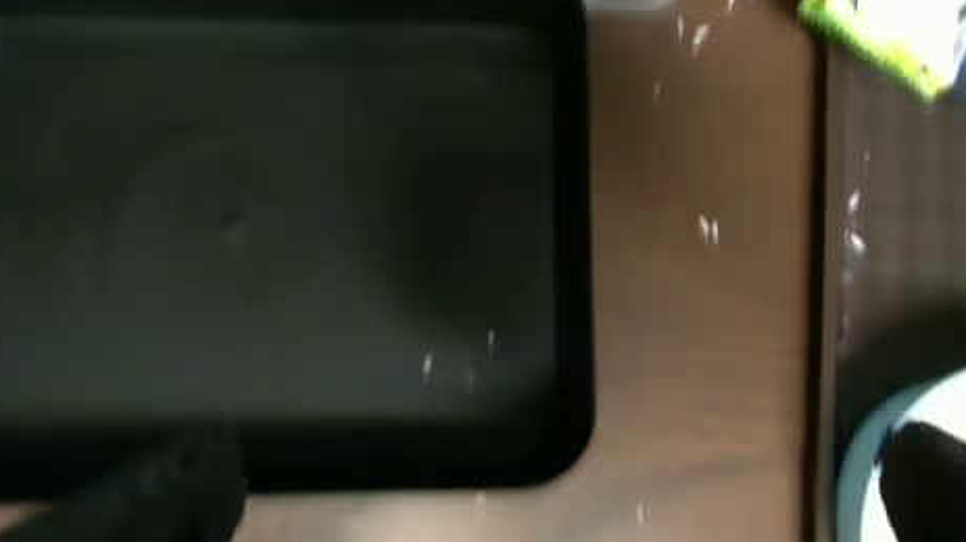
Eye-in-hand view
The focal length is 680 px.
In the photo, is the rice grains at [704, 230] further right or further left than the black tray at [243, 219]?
Right
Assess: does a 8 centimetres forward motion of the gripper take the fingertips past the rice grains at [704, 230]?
No
